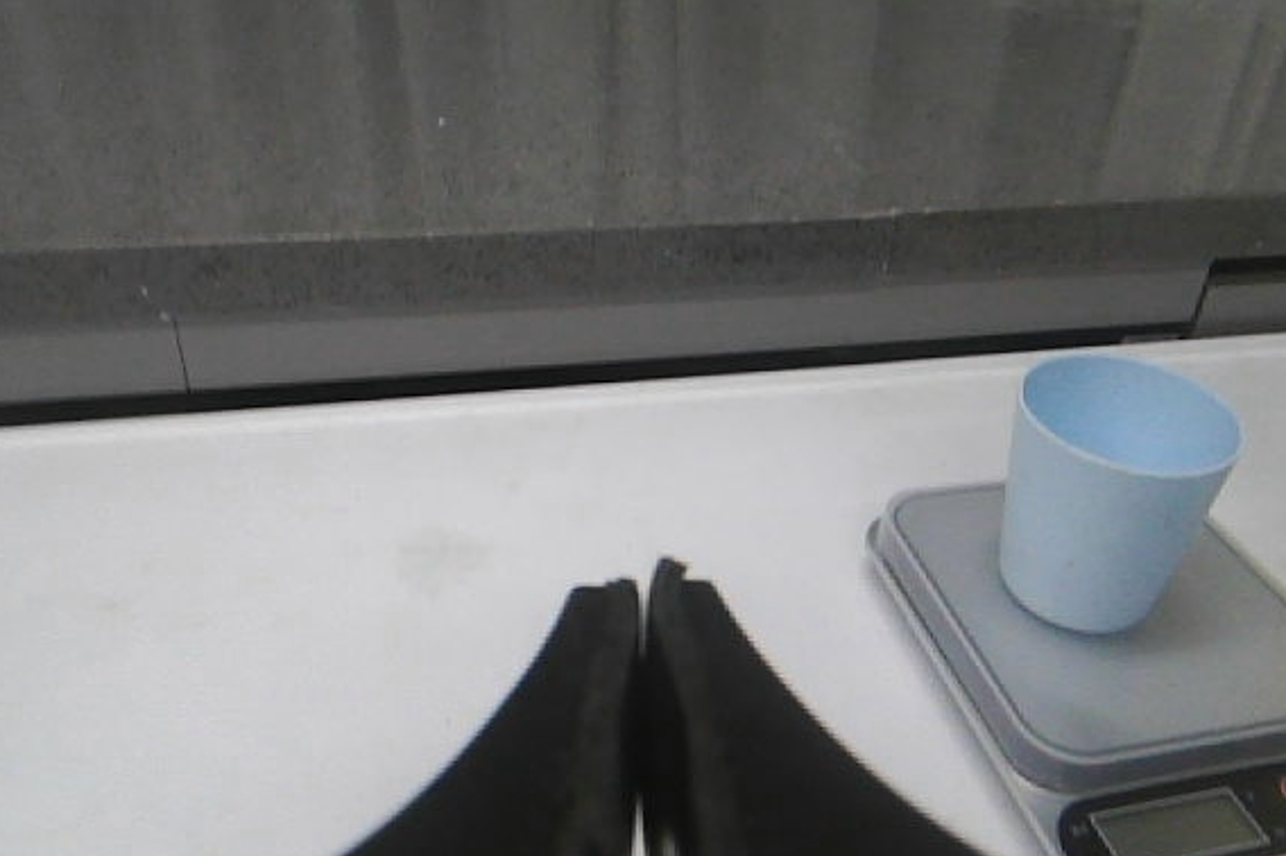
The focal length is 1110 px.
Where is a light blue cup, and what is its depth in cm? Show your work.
Pixel: (1094, 404)
Edge pixels: (1049, 621), (1152, 365)
Apparent span = sqrt((1152 - 1049)^2 + (621 - 365)^2) = 276 px
Actual span ≈ 10.1 cm
Distance from the camera = focal length * actual span / apparent span = 1110 * 10.1 / 276 = 40.6 cm
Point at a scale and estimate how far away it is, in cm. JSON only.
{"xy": [1178, 755], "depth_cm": 37.3}
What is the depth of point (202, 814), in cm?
38.2
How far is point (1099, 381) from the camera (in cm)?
41.6
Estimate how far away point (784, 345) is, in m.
0.640
